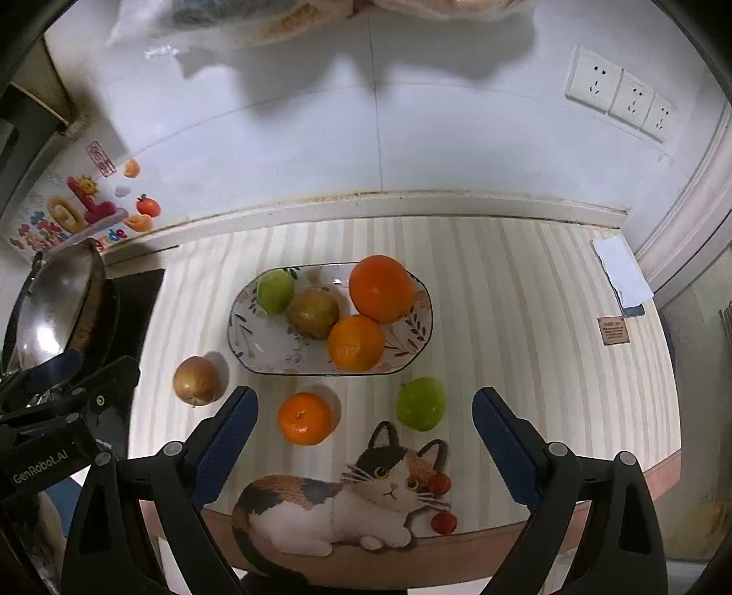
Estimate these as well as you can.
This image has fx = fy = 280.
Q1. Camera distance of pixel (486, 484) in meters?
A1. 0.266

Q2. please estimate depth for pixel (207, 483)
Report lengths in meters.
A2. 0.063

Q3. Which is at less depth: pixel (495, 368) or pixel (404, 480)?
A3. pixel (404, 480)

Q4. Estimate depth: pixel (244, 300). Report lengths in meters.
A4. 0.381

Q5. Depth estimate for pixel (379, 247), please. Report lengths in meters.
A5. 0.426

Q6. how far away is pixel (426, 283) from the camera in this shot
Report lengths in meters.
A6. 0.392

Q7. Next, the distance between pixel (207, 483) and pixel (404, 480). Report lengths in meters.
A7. 0.276

